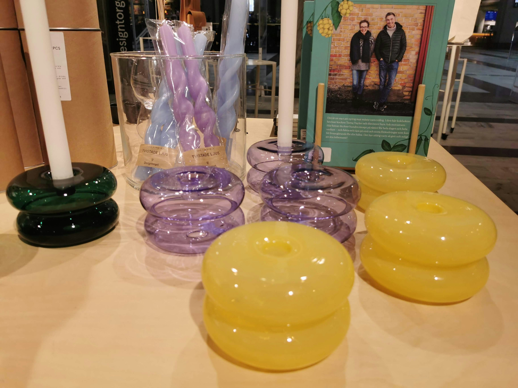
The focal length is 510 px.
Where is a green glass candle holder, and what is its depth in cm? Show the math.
Location: (64, 205)
Endpoints: (11, 204), (114, 201)
Apparent size = sqrt((114 - 11)^2 + (204 - 201)^2) = 103 px
Real size: about 10.0 cm
Depth = focal length * real size / apparent size = 510 * 10.0 / 103 = 49.5 cm
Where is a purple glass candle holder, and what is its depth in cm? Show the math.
Location: (190, 206)
Endpoints: (144, 222), (243, 192)
Apparent size = sqrt((243 - 144)^2 + (222 - 192)^2) = 103 px
Real size: about 10.2 cm
Depth = focal length * real size / apparent size = 510 * 10.2 / 103 = 50.5 cm
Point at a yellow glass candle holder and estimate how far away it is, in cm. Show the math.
Location: (276, 294)
Endpoints: (203, 268), (349, 320)
Apparent size = sqrt((349 - 203)^2 + (320 - 268)^2) = 155 px
Real size: about 11.0 cm
Depth = focal length * real size / apparent size = 510 * 11.0 / 155 = 36.2 cm
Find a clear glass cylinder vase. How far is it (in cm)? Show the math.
Location: (148, 92)
Endpoints: (117, 106), (245, 106)
Apparent size = 245 - 117 = 128 px
Real size: about 15.6 cm
Depth = focal length * real size / apparent size = 510 * 15.6 / 128 = 62.2 cm
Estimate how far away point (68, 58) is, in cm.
59.7
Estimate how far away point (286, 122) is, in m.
0.561
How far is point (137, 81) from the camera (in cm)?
61.1
